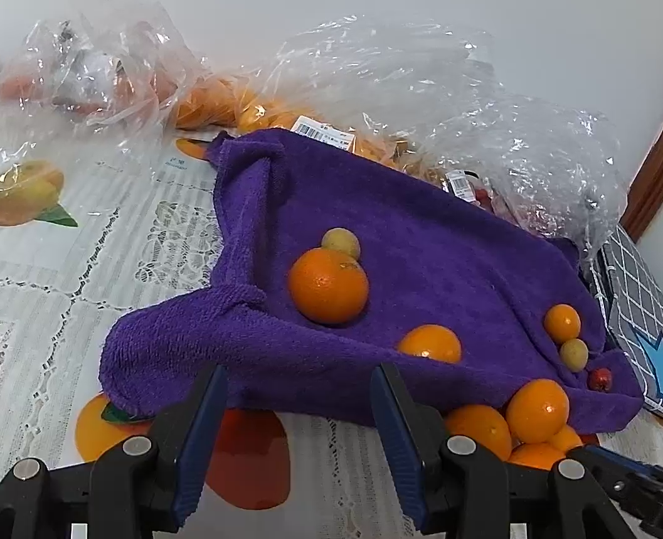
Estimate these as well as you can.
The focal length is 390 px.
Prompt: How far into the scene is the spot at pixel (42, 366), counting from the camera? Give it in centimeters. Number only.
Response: 12.0

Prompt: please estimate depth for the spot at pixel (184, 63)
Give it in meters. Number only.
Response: 0.289

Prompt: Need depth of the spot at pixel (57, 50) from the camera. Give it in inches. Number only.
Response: 7.6

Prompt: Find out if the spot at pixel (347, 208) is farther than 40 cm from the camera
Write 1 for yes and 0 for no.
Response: 0

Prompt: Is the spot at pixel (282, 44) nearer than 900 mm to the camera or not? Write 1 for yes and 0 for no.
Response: 1

